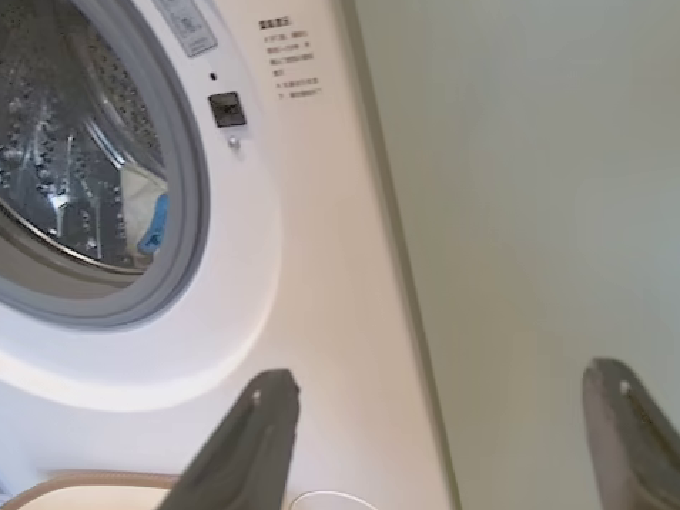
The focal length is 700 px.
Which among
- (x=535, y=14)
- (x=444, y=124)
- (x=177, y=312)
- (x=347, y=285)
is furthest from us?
(x=177, y=312)

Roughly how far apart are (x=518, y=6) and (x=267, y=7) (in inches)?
5.52

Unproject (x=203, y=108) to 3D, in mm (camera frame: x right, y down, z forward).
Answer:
(-87, -93, 474)

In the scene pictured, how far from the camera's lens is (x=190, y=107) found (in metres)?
0.480

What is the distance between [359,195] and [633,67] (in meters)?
0.178

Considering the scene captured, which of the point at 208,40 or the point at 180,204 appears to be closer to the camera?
the point at 208,40

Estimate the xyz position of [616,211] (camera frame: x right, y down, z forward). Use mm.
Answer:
(160, -25, 389)

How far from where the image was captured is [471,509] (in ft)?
1.797

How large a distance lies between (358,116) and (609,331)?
0.207 m

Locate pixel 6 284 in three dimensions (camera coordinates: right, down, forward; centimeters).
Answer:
(-28.2, 2.7, 63.6)

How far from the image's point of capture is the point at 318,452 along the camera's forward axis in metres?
0.575

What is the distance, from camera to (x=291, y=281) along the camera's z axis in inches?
19.53

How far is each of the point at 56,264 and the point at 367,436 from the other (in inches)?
12.90

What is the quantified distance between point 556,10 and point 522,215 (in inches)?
4.66

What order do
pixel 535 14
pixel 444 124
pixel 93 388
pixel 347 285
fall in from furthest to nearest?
pixel 93 388 → pixel 347 285 → pixel 444 124 → pixel 535 14

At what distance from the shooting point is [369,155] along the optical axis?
0.430 meters

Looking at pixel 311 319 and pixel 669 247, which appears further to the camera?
pixel 311 319

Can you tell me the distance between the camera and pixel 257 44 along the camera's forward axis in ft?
1.375

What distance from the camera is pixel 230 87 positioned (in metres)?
0.457

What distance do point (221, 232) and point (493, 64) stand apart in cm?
23.8

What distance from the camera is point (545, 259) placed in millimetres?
420

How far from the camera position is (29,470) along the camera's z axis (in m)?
0.753

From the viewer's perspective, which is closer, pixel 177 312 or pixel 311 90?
pixel 311 90
